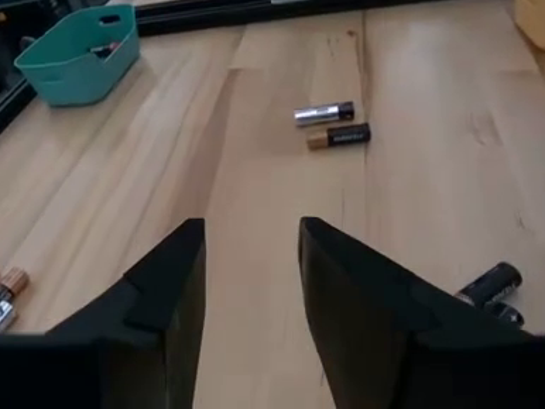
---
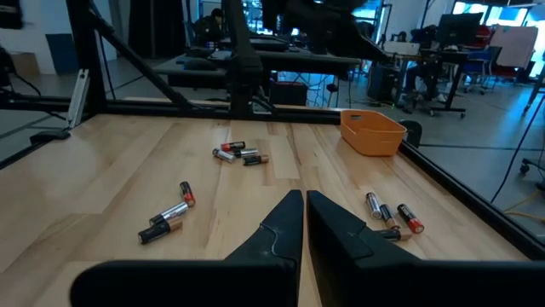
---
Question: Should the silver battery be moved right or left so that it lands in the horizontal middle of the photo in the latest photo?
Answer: left

